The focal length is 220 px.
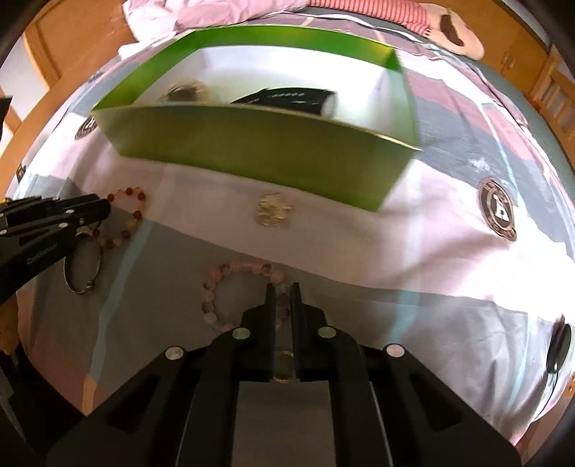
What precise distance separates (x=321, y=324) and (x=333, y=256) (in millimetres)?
68

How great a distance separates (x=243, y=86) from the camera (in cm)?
23.0

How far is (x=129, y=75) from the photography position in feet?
0.484

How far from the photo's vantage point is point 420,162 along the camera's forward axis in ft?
0.596

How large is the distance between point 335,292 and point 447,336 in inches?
3.97

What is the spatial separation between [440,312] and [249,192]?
174 millimetres

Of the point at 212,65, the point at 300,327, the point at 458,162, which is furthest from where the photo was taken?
the point at 212,65

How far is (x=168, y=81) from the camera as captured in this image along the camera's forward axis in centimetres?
20.8

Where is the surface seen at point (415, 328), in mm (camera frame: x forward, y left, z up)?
(125, -92, -67)

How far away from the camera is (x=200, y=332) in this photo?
128 millimetres

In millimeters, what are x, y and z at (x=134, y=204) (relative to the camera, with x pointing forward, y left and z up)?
(166, 136, 26)

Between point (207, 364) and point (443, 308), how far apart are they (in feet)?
0.527

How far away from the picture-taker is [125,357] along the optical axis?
0.116m

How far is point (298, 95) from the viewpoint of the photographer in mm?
198

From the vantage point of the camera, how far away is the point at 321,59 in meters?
0.216

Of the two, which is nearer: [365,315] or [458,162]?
[365,315]

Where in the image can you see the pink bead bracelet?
[230, 287]

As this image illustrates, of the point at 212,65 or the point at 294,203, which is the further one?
the point at 212,65
